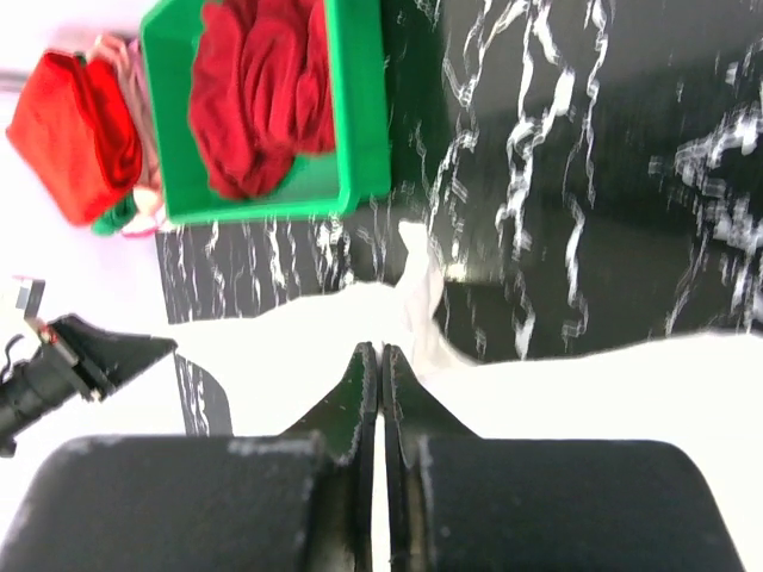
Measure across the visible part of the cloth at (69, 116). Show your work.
Real size ≈ 17.9 cm
Opposite edges: (35, 69), (125, 193)
Size in pixels = √((125 − 35)² + (193 − 69)²) = 153 px
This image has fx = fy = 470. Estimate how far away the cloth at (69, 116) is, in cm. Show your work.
Depth = focal length × real size ÷ size in pixels = 470 × 17.9 ÷ 153 = 55.0 cm
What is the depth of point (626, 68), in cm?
25.8
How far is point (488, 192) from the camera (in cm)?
33.4
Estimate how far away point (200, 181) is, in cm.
61.4
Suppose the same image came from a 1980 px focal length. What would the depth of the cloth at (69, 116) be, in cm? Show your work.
Depth = focal length × real size ÷ size in pixels = 1980 × 17.9 ÷ 153 = 231.6 cm
